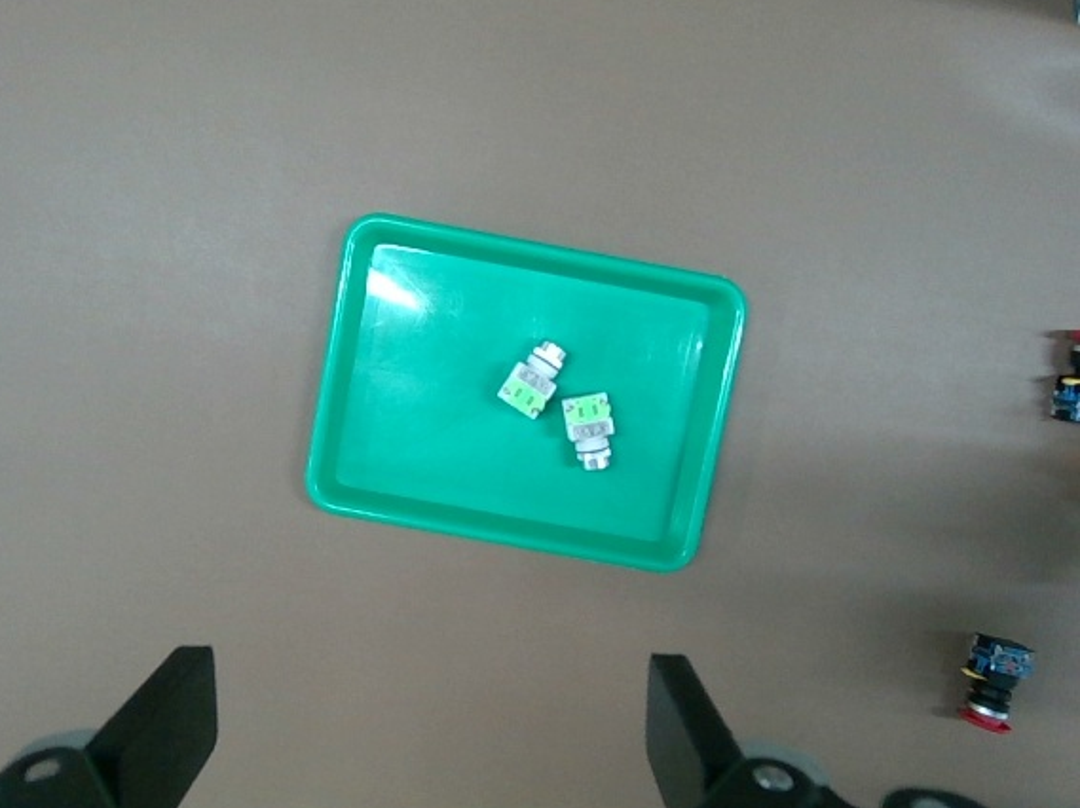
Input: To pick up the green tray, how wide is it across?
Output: Something like 0.335 m.
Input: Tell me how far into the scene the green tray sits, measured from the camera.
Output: About 0.642 m from the camera.
